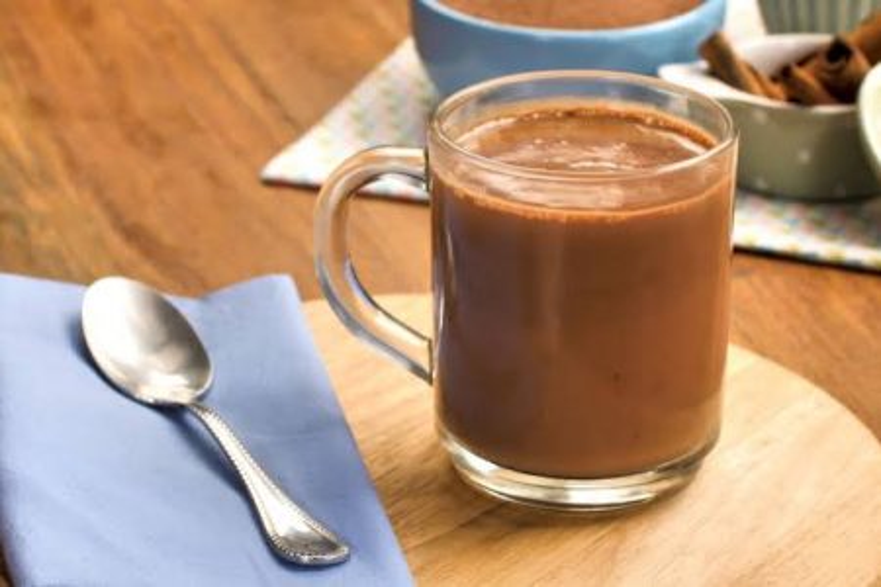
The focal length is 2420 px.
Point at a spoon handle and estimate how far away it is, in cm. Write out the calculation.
Position in the image: (275, 503)
Opposite edges: (192, 404), (325, 564)
Apparent size = √((325 − 192)² + (564 − 404)²) = 208 px
Physical size ≈ 5.1 cm
Depth = focal length × physical size / apparent size = 2420 × 5.1 / 208 = 59.3 cm
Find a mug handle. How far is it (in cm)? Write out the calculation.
Position in the image: (343, 267)
Opposite edges: (351, 157), (384, 353)
Apparent size = √((384 − 351)² + (353 − 157)²) = 199 px
Physical size ≈ 5.2 cm
Depth = focal length × physical size / apparent size = 2420 × 5.2 / 199 = 63.2 cm
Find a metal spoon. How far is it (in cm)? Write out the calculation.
Position in the image: (183, 380)
Opposite edges: (94, 282), (327, 564)
Apparent size = √((327 − 94)² + (564 − 282)²) = 366 px
Physical size ≈ 9.9 cm
Depth = focal length × physical size / apparent size = 2420 × 9.9 / 366 = 65.5 cm
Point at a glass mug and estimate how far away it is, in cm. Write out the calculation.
Position in the image: (558, 294)
Opposite edges: (500, 79), (621, 505)
Apparent size = √((621 − 500)² + (505 − 79)²) = 443 px
Physical size ≈ 11.0 cm
Depth = focal length × physical size / apparent size = 2420 × 11.0 / 443 = 60.1 cm
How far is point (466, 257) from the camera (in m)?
0.596
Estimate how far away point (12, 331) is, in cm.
64.5
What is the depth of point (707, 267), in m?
0.595
